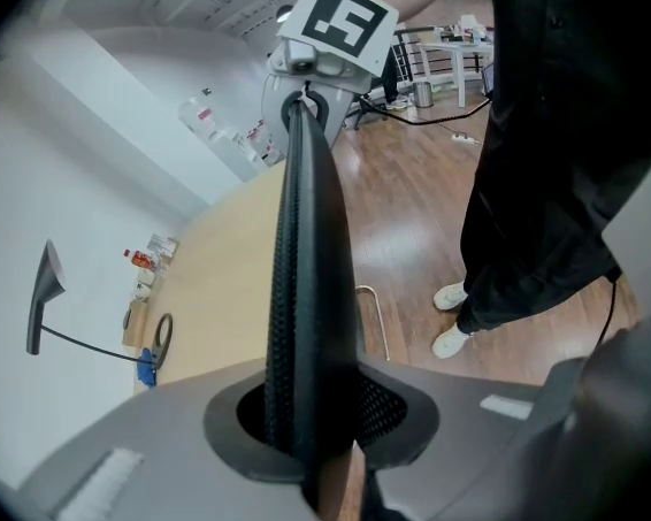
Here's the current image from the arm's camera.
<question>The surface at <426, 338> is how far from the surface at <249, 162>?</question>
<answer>approx. 2.129 m</answer>
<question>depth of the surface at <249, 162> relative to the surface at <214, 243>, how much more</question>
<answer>approx. 1.061 m</answer>
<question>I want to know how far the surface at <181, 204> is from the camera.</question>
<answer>approx. 0.972 m</answer>
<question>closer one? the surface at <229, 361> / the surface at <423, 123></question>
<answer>the surface at <229, 361></answer>
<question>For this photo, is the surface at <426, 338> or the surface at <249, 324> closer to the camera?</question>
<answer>the surface at <249, 324></answer>
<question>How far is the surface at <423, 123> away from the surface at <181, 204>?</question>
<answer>approx. 2.432 m</answer>
